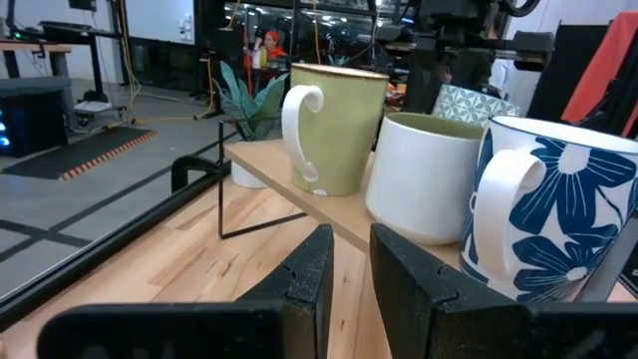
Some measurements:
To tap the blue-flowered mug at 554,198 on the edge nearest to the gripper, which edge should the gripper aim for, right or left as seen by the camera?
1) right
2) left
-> 2
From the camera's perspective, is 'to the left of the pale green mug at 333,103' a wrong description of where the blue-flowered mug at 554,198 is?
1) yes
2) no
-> 1
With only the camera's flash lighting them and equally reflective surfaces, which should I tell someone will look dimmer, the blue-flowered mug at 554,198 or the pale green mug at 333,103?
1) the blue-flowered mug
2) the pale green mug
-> 2
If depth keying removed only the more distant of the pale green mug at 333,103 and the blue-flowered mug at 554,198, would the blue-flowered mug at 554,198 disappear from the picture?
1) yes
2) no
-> 2
